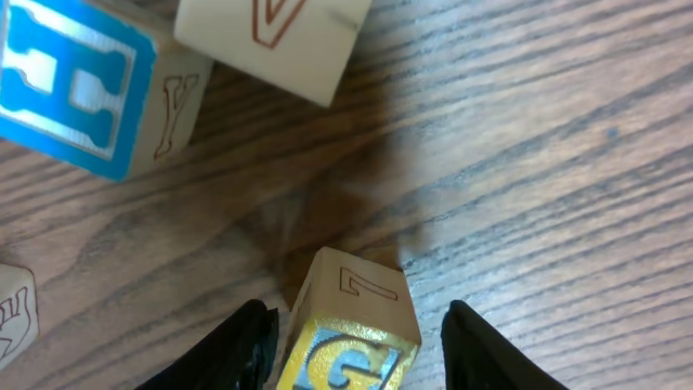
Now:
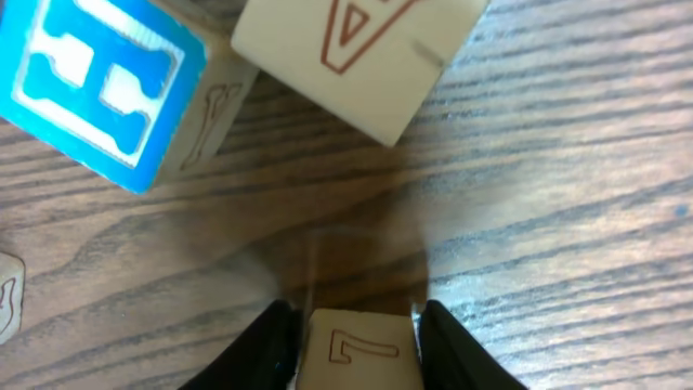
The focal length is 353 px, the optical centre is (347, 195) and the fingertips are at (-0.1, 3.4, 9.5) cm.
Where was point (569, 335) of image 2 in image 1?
[534, 263]
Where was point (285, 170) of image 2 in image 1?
[252, 149]
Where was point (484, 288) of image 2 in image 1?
[451, 231]
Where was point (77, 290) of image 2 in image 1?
[85, 290]
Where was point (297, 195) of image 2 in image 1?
[268, 171]
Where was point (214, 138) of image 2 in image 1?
[182, 127]
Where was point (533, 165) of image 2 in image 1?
[474, 111]
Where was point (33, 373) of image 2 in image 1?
[58, 373]
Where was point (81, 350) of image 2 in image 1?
[98, 345]
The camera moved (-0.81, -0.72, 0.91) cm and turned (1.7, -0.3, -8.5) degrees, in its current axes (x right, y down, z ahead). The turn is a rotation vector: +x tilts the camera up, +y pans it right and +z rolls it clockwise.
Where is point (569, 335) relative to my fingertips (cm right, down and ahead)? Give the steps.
In image 1: (534, 263)
Lens distortion: small
Without the rotation = (534, 263) rotated by (-1.7, 0.3, 8.5) degrees = (525, 301)
Disparity in x = 525 - 569 = -44 px
Pixels from centre = 525 - 347 = 178 px
Depth = (focal length * move right - pixels from centre * move ahead) / disparity = (353 * (-0.81) - 178 * 0.91) / (-44) = (-285.93 - 161.98) / (-44) = -447.91 / (-44) = 10.2 cm
Right of the camera = (x - centre x) * depth / focal length = (569 - 347) * 10.2 / 353 = 6.4 cm
Down from the camera = (y - centre y) * depth / focal length = (335 - 195) * 10.2 / 353 = 4.0 cm
Offset = (right, down, depth) - fingertips = (6.4, 4.0, 10.2) - (-0.1, 3.4, 9.5) = (6.5, 0.6, 0.7) cm
Between the fingers? no
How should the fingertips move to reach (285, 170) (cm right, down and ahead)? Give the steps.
In image 1: (252, 149)
Lens distortion: small
Without the rotation = (252, 149) rotated by (-1.7, 0.3, 8.5) degrees = (261, 146)
Disparity in x = 261 - 285 = -24 px
Pixels from centre = 261 - 347 = -86 px
Depth = (focal length * move right - pixels from centre * move ahead) / disparity = (353 * (-0.81) - (-86) * 0.91) / (-24) = (-285.93 - (-78.26)) / (-24) = -207.67 / (-24) = 8.7 cm
Right of the camera = (x - centre x) * depth / focal length = (285 - 347) * 8.7 / 353 = -1.5 cm
Down from the camera = (y - centre y) * depth / focal length = (170 - 195) * 8.7 / 353 = -0.6 cm
Offset = (right, down, depth) - fingertips = (-1.5, -0.6, 8.7) - (-0.1, 3.4, 9.5) = (-1.4, -4.0, -0.8) cm
Between the fingers? no
